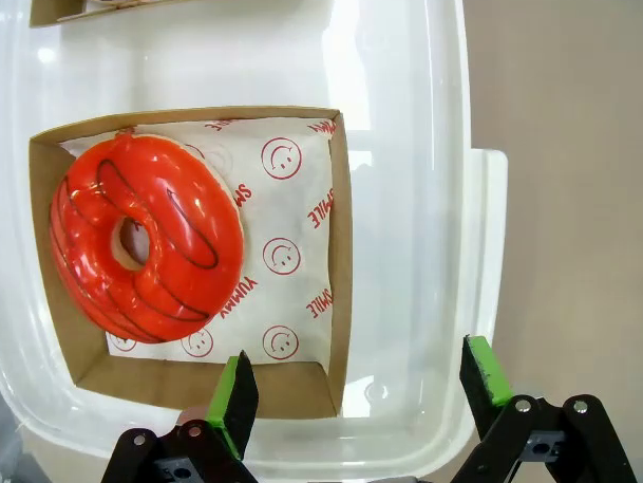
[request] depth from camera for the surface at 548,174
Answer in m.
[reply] Its depth is about 0.169m.
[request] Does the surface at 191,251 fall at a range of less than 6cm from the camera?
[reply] No.
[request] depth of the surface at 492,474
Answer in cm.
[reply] 6.9cm.
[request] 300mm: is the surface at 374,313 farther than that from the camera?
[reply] No.
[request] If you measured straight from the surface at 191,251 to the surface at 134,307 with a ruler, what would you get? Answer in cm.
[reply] It's about 3.6cm.
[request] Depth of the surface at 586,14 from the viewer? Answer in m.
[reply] 0.146m, roughly.
